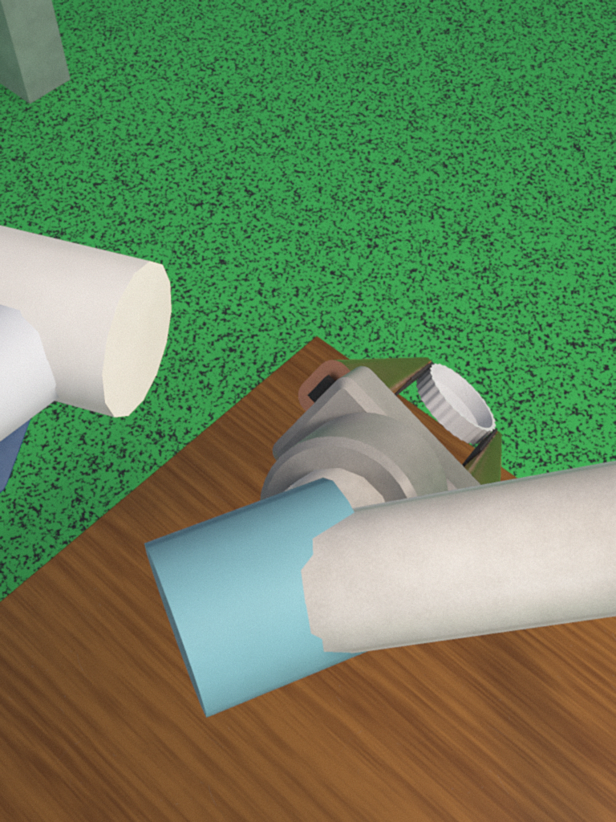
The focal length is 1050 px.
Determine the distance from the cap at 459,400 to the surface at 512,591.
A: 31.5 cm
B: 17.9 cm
A

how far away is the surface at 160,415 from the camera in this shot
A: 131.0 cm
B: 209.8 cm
B

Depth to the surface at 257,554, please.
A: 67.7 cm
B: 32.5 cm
B

